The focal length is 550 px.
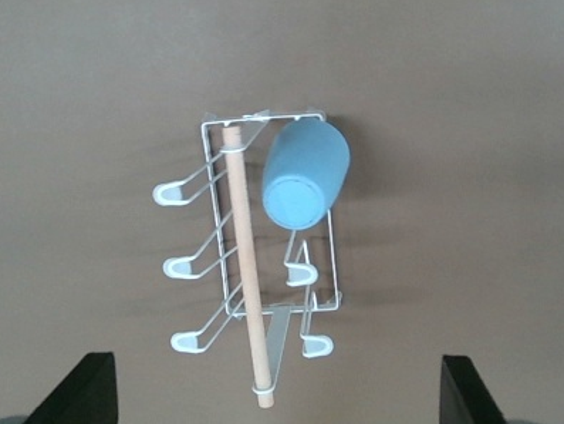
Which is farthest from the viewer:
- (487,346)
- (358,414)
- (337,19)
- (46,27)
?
(358,414)

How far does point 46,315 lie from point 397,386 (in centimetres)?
44.2

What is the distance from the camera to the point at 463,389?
13.1cm

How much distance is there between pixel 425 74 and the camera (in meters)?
0.57

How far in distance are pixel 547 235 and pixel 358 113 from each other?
254 millimetres

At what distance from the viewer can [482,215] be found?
1.991 feet

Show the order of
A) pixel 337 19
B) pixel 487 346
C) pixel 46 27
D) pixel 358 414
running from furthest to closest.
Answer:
pixel 358 414 > pixel 487 346 > pixel 46 27 > pixel 337 19

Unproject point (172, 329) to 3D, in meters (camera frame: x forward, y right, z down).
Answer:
(0.692, -0.133, 0.143)

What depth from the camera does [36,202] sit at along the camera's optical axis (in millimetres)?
663

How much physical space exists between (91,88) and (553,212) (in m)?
0.53

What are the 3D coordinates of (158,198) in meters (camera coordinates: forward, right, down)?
(0.475, -0.104, -0.012)

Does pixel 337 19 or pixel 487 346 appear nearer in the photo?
pixel 337 19

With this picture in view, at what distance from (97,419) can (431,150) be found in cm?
51.0

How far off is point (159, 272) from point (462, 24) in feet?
1.45

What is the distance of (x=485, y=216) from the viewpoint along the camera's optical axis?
1.991 feet

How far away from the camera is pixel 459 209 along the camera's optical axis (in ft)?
2.00

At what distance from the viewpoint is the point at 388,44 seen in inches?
22.30

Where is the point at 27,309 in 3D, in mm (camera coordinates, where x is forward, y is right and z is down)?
(705, -314, 119)

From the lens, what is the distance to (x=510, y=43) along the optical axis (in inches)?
21.72

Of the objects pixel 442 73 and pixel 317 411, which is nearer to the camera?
pixel 442 73

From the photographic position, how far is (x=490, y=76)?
56.3 centimetres

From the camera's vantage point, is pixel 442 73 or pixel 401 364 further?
pixel 401 364

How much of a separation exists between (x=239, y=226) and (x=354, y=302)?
25.5 centimetres
